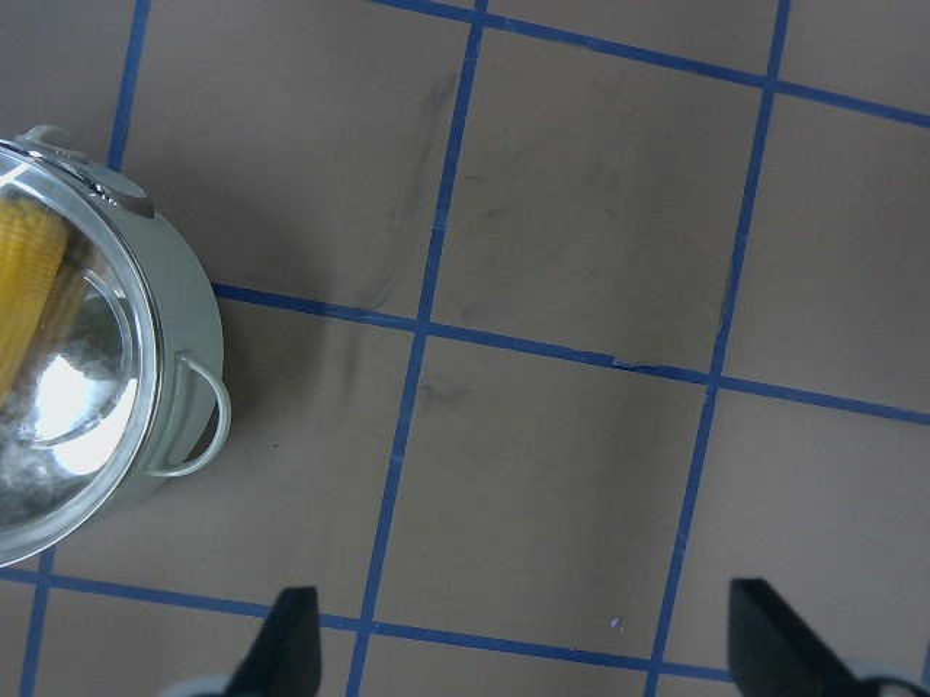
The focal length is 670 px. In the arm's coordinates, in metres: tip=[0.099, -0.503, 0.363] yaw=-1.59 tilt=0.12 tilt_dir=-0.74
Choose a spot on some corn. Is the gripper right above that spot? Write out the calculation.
Corn: pixel (34, 233)
Spot straight below the gripper: (449, 422)
Offset right in the image: about -0.253 m
Offset up in the image: about 0.132 m
Image right, in the arm's axes = (cos(yaw), sin(yaw)) = (cos(-1.59), sin(-1.59)) = (-0.019, -1.000)
Image up, in the arm's axes = (-sin(yaw), cos(yaw)) = (1.000, -0.019)
Move = offset right * image right + offset up * image up = -0.253 * (-0.019, -1.000) + 0.132 * (1.000, -0.019) = (0.137, 0.250) m
Goal = tip + move = (0.099, -0.503) + (0.137, 0.250) = (0.236, -0.253) m
Length of the move = sqrt(0.137^2 + 0.250^2) = 0.285 m
Lined up (within 0.02 m)? 0.285 >= 0.02, so no
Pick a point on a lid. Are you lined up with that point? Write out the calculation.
Lid: pixel (79, 347)
Spot straight below the gripper: (449, 422)
Offset right in the image: about -0.252 m
Offset up in the image: about 0.063 m
Image right, in the arm's axes = (cos(yaw), sin(yaw)) = (cos(-1.59), sin(-1.59)) = (-0.019, -1.000)
Image up, in the arm's axes = (-sin(yaw), cos(yaw)) = (1.000, -0.019)
Move = offset right * image right + offset up * image up = -0.252 * (-0.019, -1.000) + 0.063 * (1.000, -0.019) = (0.068, 0.251) m
Goal = tip + move = (0.099, -0.503) + (0.068, 0.251) = (0.167, -0.252) m
Length of the move = sqrt(0.068^2 + 0.251^2) = 0.260 m
Lined up (within 0.02 m)? 0.260 >= 0.02, so no
